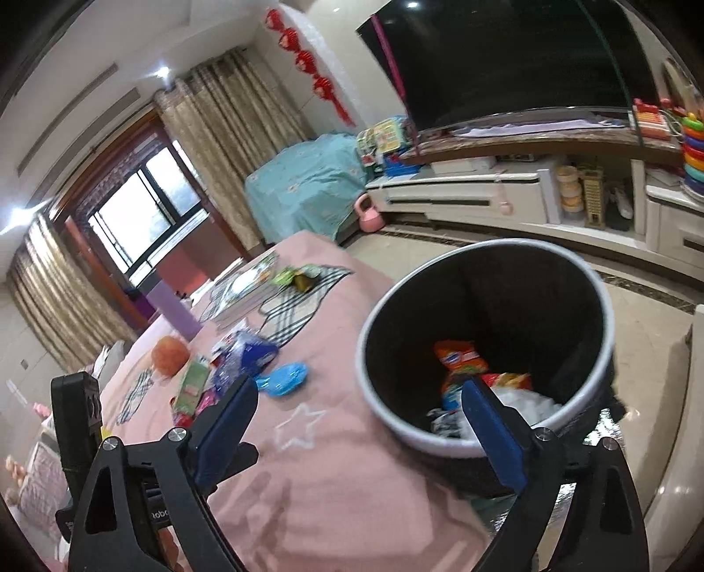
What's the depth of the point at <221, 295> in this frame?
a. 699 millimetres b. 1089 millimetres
a
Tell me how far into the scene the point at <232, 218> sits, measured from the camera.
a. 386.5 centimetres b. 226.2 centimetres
b
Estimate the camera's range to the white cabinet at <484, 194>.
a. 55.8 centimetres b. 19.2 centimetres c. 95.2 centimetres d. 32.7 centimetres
c
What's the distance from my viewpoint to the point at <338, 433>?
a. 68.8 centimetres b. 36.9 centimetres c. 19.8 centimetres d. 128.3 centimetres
c
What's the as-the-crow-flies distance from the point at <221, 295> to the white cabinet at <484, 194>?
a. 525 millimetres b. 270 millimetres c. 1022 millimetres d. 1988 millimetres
c
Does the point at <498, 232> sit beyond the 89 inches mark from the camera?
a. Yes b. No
b
